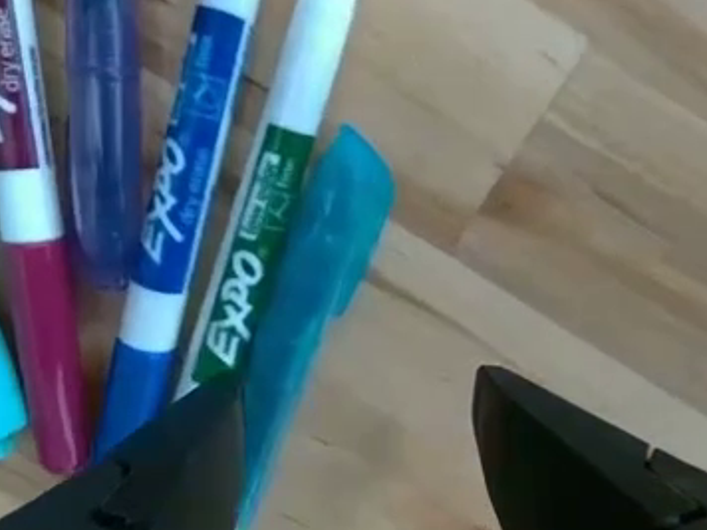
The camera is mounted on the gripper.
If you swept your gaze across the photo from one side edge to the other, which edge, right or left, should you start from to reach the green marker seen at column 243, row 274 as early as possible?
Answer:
left
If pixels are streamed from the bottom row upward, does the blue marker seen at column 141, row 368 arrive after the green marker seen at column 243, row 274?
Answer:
no
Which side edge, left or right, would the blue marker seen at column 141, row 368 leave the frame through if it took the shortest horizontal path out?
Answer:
left
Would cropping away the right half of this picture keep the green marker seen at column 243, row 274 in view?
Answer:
yes
